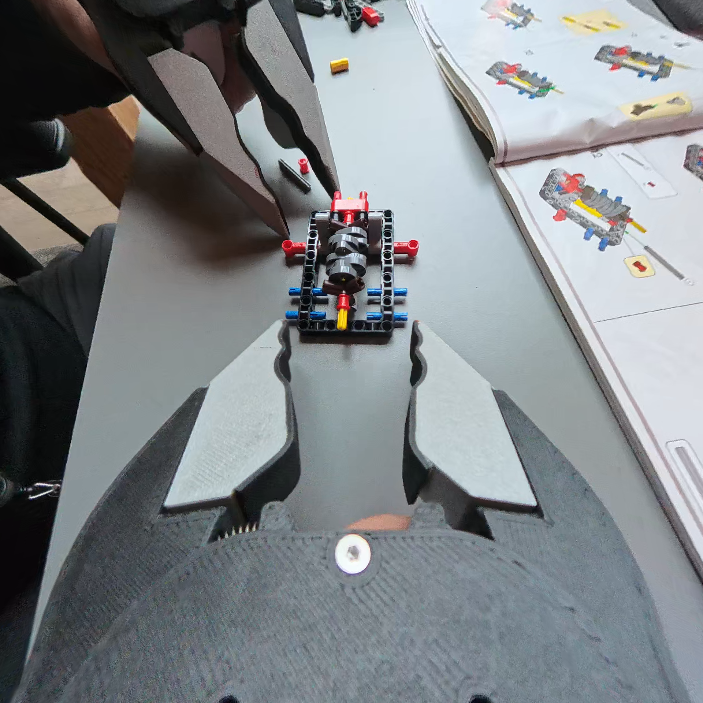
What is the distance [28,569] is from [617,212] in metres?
0.477

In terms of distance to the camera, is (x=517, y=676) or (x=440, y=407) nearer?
(x=517, y=676)

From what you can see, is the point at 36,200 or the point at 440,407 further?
the point at 36,200

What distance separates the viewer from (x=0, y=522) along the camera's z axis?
0.620ft

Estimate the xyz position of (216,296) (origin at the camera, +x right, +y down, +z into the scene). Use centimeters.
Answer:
(-8.8, -3.6, 19.2)

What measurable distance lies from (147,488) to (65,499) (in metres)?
0.143

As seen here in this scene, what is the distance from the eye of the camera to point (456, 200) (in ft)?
0.680

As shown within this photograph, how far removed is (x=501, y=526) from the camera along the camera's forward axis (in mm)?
58

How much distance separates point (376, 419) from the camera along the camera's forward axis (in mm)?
155

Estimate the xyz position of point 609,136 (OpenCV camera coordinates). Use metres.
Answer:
(0.179, -0.149, 0.205)

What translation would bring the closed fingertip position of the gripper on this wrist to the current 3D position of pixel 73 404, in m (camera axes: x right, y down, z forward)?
(-0.236, 0.059, 0.098)

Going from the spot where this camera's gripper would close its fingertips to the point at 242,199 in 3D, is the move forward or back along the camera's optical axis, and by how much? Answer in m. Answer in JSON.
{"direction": "forward", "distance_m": 0.029}

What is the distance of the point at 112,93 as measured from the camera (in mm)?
224

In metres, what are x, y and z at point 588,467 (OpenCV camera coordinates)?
(0.112, 0.055, 0.140)

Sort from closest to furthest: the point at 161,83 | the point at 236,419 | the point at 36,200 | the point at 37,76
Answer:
the point at 236,419 < the point at 161,83 < the point at 37,76 < the point at 36,200

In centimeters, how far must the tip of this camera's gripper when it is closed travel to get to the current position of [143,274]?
15.5

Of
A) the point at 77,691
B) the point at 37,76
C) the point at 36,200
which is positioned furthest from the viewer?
the point at 36,200

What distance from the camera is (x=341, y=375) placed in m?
0.166

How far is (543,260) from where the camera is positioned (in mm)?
181

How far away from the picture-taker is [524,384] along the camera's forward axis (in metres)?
0.156

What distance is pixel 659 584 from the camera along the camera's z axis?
12.2 cm

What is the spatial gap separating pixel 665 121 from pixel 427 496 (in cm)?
30.5

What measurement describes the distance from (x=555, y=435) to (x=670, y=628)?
0.079 m

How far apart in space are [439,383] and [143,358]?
6.89 inches

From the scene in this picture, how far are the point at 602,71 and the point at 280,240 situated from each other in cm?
28.5

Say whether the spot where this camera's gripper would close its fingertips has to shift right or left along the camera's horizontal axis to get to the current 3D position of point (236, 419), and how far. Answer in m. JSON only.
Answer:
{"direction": "left", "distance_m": 0.031}

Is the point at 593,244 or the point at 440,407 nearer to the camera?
the point at 440,407
